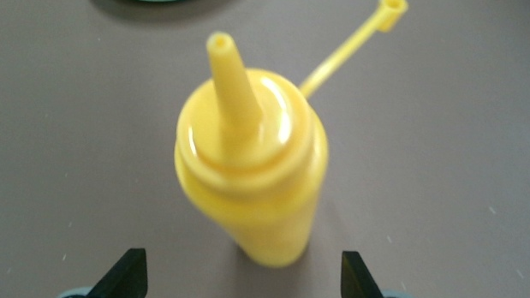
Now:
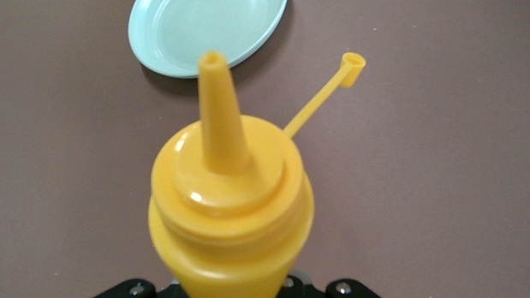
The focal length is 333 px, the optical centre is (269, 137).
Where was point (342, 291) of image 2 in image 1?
on the gripper
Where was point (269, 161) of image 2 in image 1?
moved
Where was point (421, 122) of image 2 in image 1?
[389, 69]
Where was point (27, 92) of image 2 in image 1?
out of view
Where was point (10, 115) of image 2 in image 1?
out of view
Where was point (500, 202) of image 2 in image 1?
[462, 147]
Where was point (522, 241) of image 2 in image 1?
[482, 184]
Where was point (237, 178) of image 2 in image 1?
moved
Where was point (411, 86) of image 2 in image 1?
[380, 37]
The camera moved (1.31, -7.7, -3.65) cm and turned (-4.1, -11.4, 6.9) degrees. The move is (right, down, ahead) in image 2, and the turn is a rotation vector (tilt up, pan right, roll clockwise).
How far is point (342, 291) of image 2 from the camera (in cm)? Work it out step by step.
Same point in image 1: it moves with the camera, so can't triangulate
Depth by eye ≈ 11.0 cm
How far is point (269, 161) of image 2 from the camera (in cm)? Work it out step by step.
Same point in image 1: it moved, so can't triangulate
Depth by eye ≈ 7.9 cm
